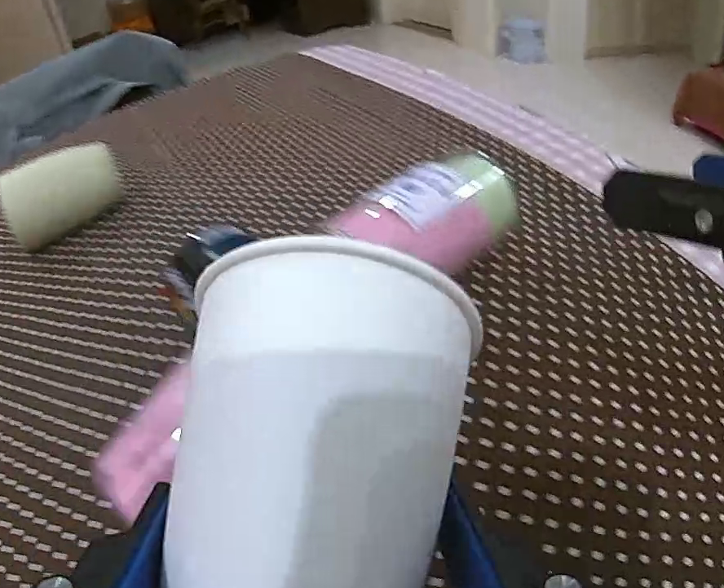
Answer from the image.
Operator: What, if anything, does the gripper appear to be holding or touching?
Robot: A white paper cup
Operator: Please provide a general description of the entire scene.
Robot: A white cup stands out in the foreground, above a surface covered with a dark brown, light-dotted cloth. Several blurred items lie on the cloth, including pink objects, a dark item and a pale yellow-green one, with grey fabric at the left. A pink-and-white checked strip runs along the far edge, and a light-coloured floor is visible beyond it.
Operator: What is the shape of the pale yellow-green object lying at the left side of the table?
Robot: Roughly cylindrical
Operator: Looking at this photo, is the spot at pixel <665, 391> or the spot at pixel <143, 536> farther from where the picture was taken?
Robot: the spot at pixel <665, 391>
Operator: Next: depth of the spot at pixel <581, 102> minus depth of the white paper cup at <314, 470>.
Robot: 237.4 cm
